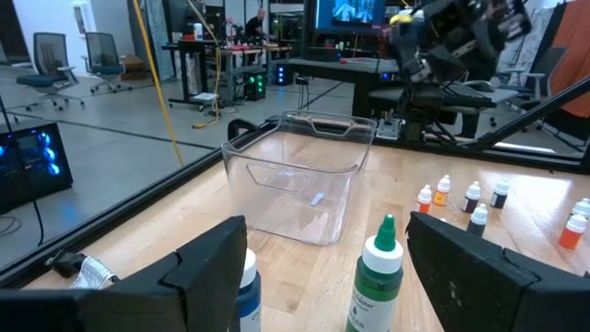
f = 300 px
The blue-capped bottle near (249, 290) doesn't move. Which way, right or left, does the green bottle near (380, 272) need to travel in the image to reach it? Return JSON.

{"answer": "left"}

Would the fingertips overshoot the blue-capped bottle near (249, 290) if the gripper advanced 5.6 inches? Return JSON.

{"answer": true}

Would a 1 inch advance along the gripper axis move the fingertips beyond the level of the green bottle near (380, 272)? Return JSON.

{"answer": false}

